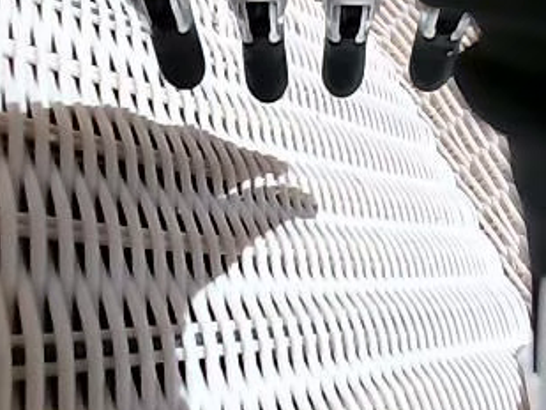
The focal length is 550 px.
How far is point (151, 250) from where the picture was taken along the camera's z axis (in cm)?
13.6

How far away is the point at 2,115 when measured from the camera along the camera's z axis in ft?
0.427

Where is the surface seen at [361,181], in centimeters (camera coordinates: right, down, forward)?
(3.6, -0.9, 22.5)

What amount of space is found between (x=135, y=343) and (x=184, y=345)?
0.012 meters

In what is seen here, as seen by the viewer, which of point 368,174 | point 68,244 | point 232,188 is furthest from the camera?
point 368,174

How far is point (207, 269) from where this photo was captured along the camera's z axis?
14.5 centimetres

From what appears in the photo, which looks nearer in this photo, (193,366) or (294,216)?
(193,366)

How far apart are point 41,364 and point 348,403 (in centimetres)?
8.3

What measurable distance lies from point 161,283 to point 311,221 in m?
0.069

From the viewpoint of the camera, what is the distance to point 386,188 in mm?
236

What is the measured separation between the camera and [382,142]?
25.7 centimetres

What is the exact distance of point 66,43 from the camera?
15.8 cm

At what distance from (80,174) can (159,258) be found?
0.028 metres

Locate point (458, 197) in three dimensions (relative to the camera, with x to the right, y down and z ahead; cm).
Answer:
(9.4, -0.4, 28.0)

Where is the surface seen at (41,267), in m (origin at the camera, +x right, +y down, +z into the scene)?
(-0.048, 0.013, 0.114)

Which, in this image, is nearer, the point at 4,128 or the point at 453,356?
the point at 4,128

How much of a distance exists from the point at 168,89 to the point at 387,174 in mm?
111

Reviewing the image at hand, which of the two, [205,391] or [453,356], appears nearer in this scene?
[205,391]

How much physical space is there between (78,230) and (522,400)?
0.591ft

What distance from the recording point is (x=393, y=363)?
17.1cm

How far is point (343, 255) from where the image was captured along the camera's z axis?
0.186 metres

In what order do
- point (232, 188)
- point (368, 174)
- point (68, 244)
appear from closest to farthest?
point (68, 244) → point (232, 188) → point (368, 174)

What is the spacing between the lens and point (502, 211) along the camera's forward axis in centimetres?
27.8
